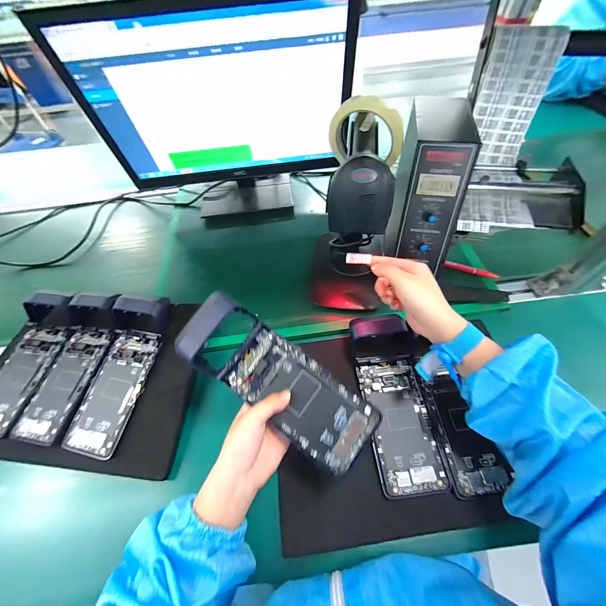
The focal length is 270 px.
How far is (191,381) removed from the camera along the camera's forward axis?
0.392 meters

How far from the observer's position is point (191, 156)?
54.0 cm

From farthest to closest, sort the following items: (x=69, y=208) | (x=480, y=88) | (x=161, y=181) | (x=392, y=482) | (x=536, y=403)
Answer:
(x=69, y=208), (x=161, y=181), (x=480, y=88), (x=392, y=482), (x=536, y=403)

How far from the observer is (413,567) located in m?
0.247

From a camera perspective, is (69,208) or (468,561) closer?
(468,561)

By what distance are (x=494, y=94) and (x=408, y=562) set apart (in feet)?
1.787

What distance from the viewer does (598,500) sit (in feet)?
0.683

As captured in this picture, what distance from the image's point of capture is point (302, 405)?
28.9 cm

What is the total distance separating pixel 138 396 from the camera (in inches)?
15.17

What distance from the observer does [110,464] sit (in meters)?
0.349

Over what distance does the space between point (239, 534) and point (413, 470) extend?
205 millimetres

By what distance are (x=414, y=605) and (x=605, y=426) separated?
0.224 metres

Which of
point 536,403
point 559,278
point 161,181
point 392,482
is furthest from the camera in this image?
point 161,181

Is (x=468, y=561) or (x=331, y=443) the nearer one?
(x=331, y=443)

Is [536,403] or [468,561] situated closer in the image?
[536,403]

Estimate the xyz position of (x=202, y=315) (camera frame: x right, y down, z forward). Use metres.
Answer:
(-0.109, 0.014, 0.297)

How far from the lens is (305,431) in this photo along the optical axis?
0.923 ft

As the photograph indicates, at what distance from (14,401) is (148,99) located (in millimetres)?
516

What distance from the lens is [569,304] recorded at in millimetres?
464

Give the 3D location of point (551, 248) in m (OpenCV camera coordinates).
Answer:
(0.550, -0.120, 0.607)

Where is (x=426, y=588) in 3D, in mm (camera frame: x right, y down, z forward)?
(102, 235, 226)

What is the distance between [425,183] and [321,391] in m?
0.284

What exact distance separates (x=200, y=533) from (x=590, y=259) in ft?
2.082
